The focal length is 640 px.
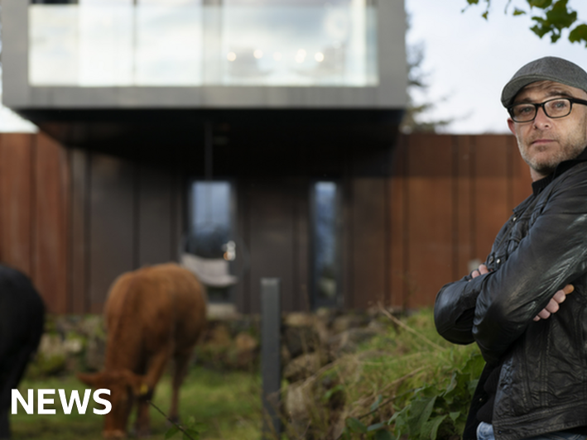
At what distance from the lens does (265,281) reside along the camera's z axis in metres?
4.67

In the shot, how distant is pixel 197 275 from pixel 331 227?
2754 millimetres

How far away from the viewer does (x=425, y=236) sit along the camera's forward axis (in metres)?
11.3

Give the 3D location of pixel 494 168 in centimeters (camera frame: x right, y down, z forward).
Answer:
(353, -91, 1128)

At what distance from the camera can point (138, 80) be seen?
9.13 metres

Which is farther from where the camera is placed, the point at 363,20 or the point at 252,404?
the point at 363,20

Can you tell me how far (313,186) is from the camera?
1169 cm

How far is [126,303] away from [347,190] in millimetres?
5438

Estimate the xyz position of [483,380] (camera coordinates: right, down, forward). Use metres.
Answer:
(0.59, 0.50, 1.99)

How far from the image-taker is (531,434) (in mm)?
1711

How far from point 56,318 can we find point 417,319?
25.9 feet

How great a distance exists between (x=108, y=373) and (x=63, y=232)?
19.0 ft

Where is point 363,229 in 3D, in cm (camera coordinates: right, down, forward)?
(124, 17, 1130)

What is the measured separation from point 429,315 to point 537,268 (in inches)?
124

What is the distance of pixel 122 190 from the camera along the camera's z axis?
1157 cm

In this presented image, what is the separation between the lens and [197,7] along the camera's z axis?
941 centimetres

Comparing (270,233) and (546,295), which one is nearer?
(546,295)

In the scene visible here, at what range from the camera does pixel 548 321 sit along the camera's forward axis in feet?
5.70

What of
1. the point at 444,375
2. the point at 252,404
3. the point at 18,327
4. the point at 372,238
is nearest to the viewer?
the point at 444,375

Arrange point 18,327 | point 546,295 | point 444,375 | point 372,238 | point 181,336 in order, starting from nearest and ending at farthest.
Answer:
point 546,295 → point 444,375 → point 18,327 → point 181,336 → point 372,238

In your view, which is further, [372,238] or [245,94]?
[372,238]

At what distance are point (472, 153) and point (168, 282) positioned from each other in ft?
20.0

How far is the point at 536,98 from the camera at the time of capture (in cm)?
194
